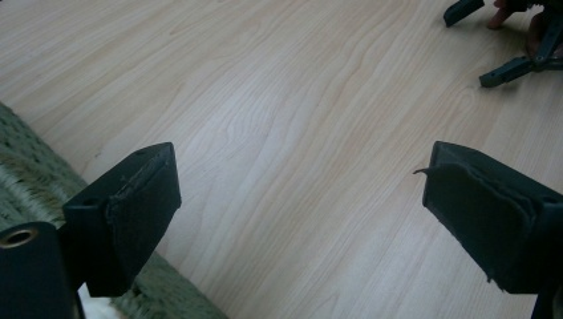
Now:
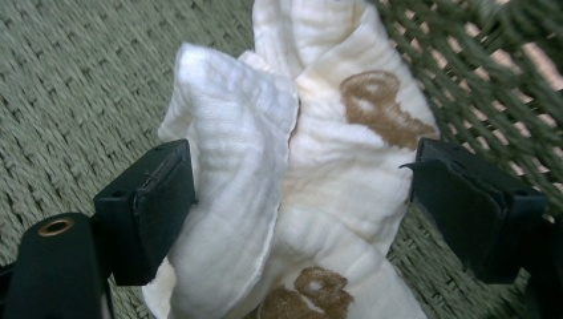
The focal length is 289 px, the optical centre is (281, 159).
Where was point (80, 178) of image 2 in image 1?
out of view
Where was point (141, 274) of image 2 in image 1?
on the gripper
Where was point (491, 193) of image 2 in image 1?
on the gripper
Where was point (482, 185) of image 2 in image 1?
on the gripper
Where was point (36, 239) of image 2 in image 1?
on the gripper
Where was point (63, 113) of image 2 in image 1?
out of view
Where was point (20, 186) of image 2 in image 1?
out of view
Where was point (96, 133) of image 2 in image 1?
out of view
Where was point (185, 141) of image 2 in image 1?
on the gripper
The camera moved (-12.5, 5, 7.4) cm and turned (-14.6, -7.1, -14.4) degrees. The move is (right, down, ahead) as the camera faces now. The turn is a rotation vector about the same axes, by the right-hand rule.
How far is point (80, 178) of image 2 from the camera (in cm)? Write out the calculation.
In image 1: out of view, so can't triangulate
Estimated depth ≈ 14.7 cm
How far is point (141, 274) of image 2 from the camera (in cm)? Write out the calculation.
In image 1: it moves with the camera, so can't triangulate
Estimated depth ≈ 7.2 cm
